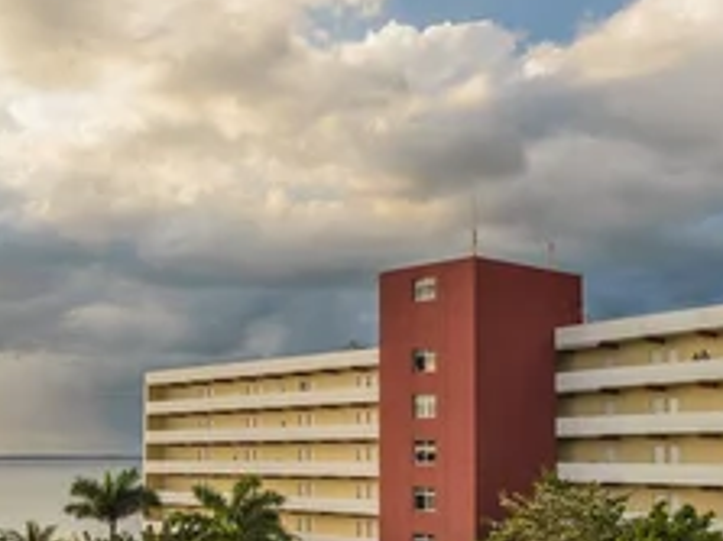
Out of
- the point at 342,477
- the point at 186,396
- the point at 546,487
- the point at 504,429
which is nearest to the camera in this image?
the point at 546,487

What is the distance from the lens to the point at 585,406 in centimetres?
4780

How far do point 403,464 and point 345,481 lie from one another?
46.4ft

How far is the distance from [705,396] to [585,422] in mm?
5740

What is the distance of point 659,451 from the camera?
148ft

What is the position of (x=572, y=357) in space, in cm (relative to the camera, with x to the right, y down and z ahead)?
(967, 405, 4857)

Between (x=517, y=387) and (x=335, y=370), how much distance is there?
17.8m

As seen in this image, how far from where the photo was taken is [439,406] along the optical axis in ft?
153

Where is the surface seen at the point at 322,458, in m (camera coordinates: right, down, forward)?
(-2.13, 11.03, 63.36)

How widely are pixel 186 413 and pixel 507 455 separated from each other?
34908mm

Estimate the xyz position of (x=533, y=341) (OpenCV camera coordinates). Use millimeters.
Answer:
(7759, 3250, 47841)

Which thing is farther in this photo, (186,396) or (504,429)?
(186,396)

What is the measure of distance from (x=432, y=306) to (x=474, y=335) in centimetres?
276

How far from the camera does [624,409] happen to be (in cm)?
4646

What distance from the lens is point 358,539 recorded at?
60253 millimetres

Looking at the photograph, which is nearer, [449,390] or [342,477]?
[449,390]

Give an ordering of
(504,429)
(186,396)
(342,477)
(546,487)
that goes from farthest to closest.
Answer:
(186,396) > (342,477) > (504,429) > (546,487)

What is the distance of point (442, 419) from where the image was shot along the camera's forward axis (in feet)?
152

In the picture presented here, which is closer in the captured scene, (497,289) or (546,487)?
(546,487)

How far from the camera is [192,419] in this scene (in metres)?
75.3

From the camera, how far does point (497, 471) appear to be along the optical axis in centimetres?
4566

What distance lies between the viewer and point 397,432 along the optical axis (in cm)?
4859

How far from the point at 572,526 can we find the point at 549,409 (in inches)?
503
